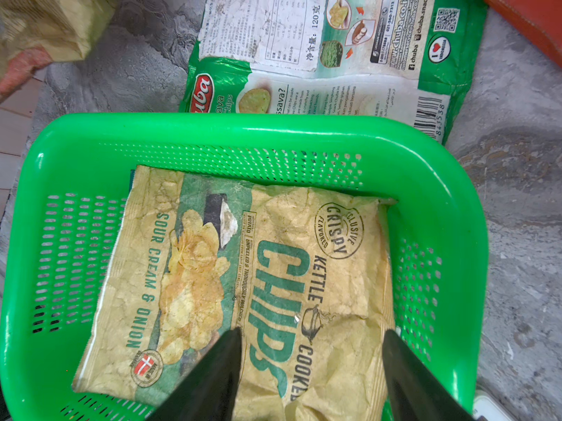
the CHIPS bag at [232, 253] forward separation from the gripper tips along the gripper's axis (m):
0.114
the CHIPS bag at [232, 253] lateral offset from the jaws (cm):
7.5 to the left
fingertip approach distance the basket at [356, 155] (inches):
3.2
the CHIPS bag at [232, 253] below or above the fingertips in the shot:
above
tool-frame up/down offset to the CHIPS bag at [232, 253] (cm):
4.5 down
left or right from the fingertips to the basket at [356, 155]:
right
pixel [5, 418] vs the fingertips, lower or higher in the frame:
lower
